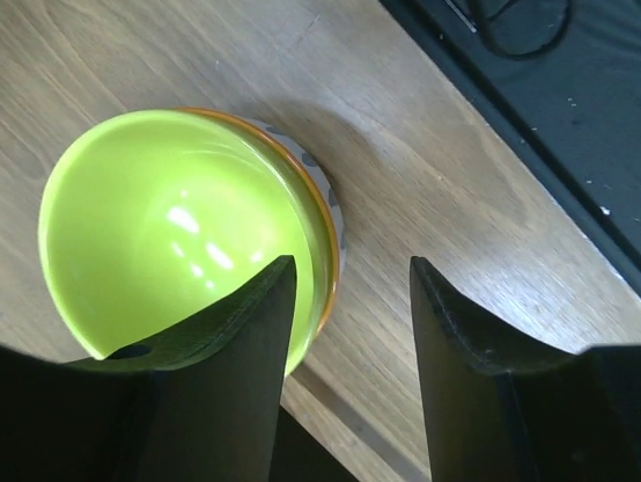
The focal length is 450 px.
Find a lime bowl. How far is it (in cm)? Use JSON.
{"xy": [166, 210], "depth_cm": 18.8}
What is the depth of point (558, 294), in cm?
21.0
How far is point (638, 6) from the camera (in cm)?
17.7
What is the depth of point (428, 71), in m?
0.197
